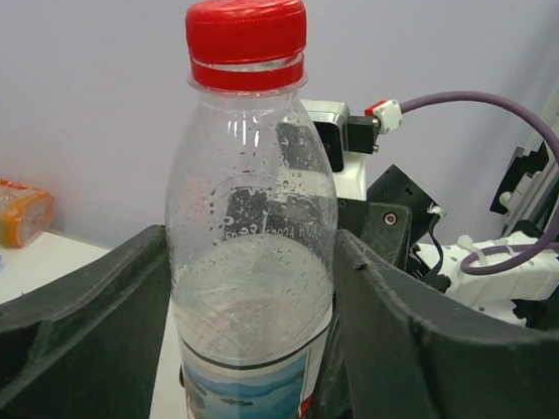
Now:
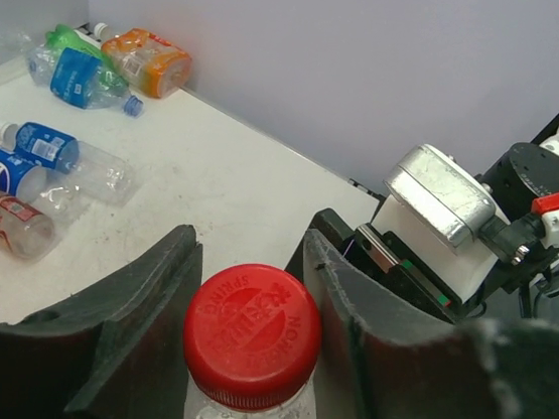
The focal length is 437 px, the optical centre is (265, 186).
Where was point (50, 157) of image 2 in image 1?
out of view
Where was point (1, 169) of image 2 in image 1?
out of view
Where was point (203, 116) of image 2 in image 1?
[77, 255]
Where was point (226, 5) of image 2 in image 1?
[83, 137]
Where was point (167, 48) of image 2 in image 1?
[23, 192]
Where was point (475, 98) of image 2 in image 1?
hidden
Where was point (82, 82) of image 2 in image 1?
out of view
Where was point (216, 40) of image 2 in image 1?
[78, 174]
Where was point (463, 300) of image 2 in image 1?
moved
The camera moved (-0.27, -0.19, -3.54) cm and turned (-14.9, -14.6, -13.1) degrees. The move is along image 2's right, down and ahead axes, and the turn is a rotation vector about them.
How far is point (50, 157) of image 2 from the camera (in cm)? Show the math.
Same point in image 1: out of view, so can't triangulate
Depth by eye ≈ 60.3 cm
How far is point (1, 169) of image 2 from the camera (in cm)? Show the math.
Same point in image 1: out of view, so can't triangulate
Depth by eye ≈ 56.6 cm
